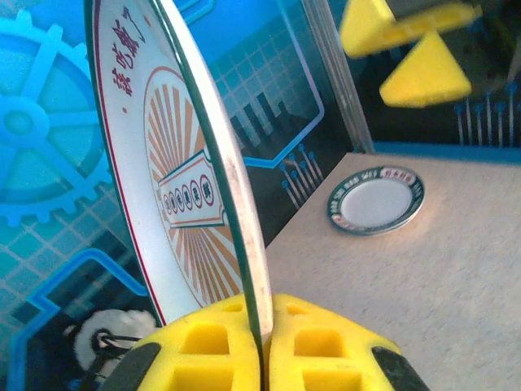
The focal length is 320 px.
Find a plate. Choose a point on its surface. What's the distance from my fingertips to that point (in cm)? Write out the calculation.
Where the fingertips would meet: pixel (264, 311), depth ≈ 9.3 cm
Plate: pixel (378, 199), depth ≈ 69.1 cm
Forward = object depth - fingertip depth = 69.1 - 9.3 = 59.8 cm
Right of the fingertips ≈ 25.7 cm
Down from the fingertips ≈ -2.5 cm
Distance = √(forward² + right² + down²) = √(59.8² + 25.7² + (-2.5)²) = 65.1 cm
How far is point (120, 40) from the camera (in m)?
0.142
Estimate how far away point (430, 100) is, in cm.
24.6
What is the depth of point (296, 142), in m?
0.762
